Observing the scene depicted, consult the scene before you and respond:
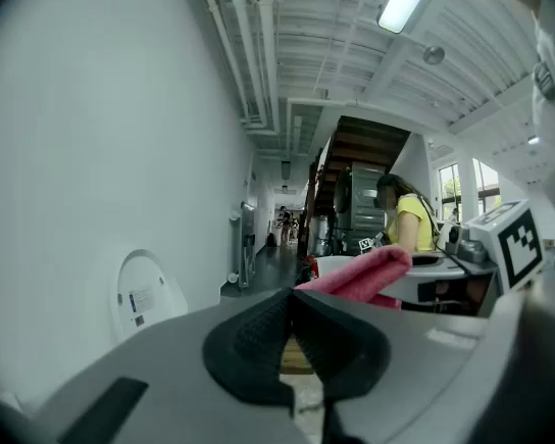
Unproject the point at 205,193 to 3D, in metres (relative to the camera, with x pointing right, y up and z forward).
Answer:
(-0.628, 0.244, 1.269)

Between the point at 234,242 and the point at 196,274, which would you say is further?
the point at 234,242

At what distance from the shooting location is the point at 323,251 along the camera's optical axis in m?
2.499

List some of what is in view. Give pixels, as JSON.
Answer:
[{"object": "raised lid", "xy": [143, 296]}, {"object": "cloth", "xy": [360, 270]}]

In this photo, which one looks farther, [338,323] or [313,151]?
[313,151]

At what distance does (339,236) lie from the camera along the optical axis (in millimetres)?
1975

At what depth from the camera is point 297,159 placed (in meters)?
3.308

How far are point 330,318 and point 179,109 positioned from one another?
1.200 m

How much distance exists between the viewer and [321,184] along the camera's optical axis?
293.1cm

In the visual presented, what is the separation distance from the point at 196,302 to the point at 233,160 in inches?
63.03

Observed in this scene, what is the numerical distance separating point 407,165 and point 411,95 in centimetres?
115.0

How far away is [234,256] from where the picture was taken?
7.132ft

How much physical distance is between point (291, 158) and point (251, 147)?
1.021 m

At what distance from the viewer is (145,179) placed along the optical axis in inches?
24.37

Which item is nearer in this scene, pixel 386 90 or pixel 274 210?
pixel 386 90

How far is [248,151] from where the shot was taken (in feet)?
8.037

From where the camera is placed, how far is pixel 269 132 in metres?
2.122

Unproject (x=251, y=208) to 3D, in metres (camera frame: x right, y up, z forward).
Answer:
(-0.384, 0.194, 2.251)
